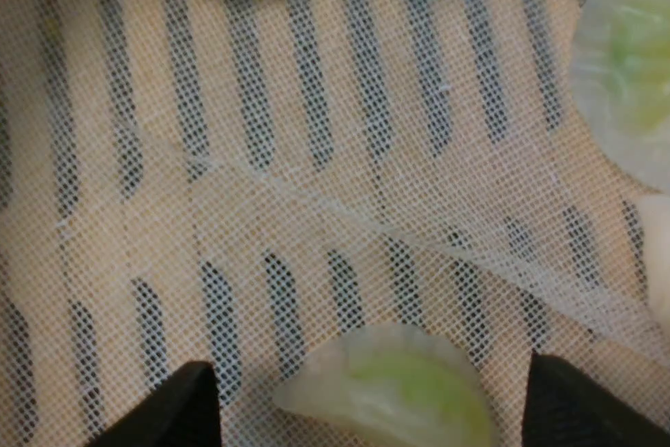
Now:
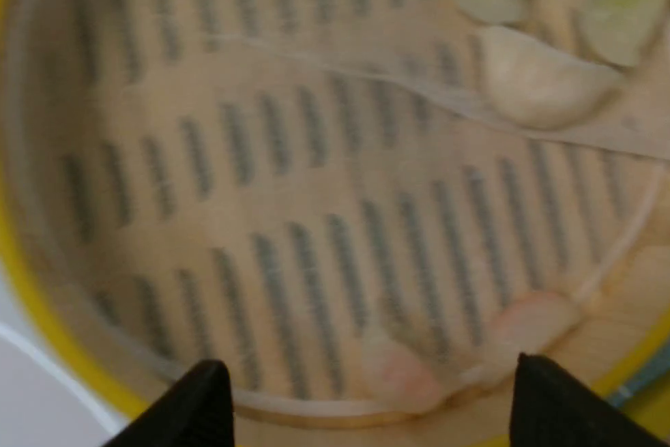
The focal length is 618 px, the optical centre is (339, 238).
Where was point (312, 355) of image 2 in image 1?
out of view
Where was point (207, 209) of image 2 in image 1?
hidden
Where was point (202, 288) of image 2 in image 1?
out of view
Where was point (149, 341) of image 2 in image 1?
out of view
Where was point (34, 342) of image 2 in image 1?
out of view
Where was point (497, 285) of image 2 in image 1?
out of view
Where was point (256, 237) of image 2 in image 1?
out of view
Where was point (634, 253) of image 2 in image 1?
out of view
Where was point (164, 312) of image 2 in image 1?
out of view
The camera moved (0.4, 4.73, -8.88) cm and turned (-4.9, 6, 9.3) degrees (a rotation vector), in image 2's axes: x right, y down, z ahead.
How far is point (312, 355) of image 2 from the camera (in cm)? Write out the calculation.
In image 1: out of view, so can't triangulate
Estimated depth ≈ 22.0 cm
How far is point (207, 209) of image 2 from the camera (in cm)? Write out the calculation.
In image 1: hidden, so can't triangulate
Estimated depth ≈ 21.5 cm
